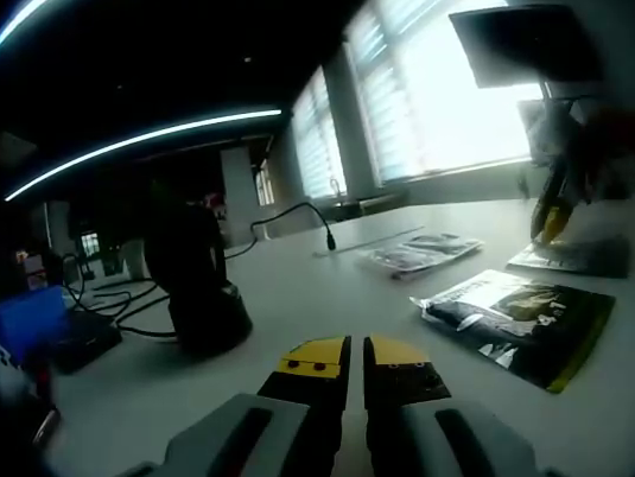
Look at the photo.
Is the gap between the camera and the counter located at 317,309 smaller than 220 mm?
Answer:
No.
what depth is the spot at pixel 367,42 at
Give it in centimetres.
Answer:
185.8 cm.
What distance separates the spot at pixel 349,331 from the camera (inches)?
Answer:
8.2 in.
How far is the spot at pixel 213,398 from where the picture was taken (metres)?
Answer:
0.141 m.
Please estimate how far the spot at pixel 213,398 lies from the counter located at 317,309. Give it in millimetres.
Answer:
157 mm.
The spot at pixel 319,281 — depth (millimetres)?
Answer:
371 mm.
